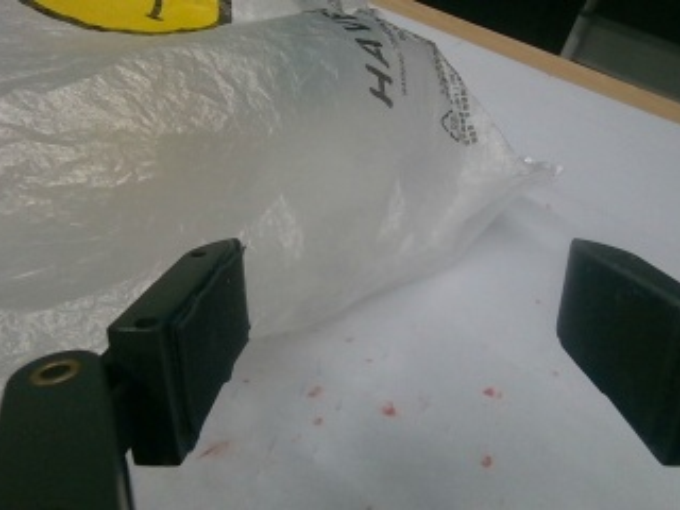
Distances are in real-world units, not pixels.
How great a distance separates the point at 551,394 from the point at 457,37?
369 mm

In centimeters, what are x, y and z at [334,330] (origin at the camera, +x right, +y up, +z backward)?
(-0.2, -3.0, -18.2)

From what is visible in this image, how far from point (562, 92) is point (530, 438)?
0.927 ft

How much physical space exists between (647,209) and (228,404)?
247 mm

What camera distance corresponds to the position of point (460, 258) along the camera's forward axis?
0.214 metres

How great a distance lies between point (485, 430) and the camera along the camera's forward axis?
6.27 inches

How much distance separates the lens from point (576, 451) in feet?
0.515

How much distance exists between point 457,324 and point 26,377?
15.5cm

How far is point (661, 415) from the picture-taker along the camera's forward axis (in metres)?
0.070

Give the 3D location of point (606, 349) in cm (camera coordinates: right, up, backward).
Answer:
(4.9, -1.7, -8.2)

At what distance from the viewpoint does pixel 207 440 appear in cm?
14.9

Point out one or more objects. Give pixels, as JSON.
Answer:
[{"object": "bag", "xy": [132, 160]}]

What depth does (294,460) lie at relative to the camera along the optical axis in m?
0.148

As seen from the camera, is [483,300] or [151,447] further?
[483,300]

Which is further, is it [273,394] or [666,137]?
[666,137]

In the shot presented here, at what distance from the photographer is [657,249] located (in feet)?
0.761

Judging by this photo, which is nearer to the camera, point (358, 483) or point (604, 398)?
point (358, 483)

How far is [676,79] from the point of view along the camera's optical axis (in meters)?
1.345
